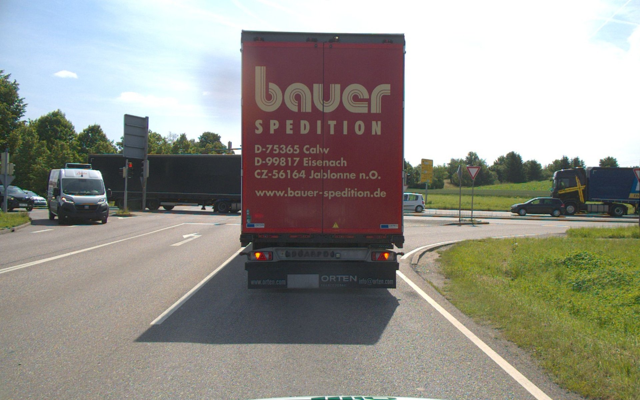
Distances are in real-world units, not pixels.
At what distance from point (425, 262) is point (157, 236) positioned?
32.0 ft

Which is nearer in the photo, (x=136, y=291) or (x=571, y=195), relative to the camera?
(x=136, y=291)

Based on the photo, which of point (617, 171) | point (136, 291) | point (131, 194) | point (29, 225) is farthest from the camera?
point (617, 171)

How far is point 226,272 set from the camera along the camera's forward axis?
1056 centimetres

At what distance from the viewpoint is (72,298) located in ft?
25.8

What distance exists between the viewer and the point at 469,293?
856 centimetres

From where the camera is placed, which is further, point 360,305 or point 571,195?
point 571,195

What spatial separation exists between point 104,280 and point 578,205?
45.5 m

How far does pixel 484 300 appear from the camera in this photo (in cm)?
796

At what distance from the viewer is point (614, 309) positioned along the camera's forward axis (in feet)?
26.7

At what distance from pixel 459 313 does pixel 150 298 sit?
14.4 feet

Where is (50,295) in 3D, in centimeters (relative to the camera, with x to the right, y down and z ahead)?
(-409, 139, 800)

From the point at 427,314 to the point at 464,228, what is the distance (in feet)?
67.0

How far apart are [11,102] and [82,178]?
1198 cm

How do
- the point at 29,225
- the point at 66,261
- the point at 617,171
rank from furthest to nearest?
the point at 617,171
the point at 29,225
the point at 66,261

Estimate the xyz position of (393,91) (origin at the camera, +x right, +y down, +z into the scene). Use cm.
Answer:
(106, -155, 835)

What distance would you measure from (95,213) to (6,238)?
279 inches

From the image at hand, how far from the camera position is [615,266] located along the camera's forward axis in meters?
11.5

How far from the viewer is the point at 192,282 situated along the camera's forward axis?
30.7 feet

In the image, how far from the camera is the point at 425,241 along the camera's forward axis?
19.0 m

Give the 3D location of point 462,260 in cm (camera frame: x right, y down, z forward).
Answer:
(335, 149, 1317)

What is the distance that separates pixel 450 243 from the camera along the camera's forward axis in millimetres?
18197

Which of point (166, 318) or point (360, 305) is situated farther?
point (360, 305)
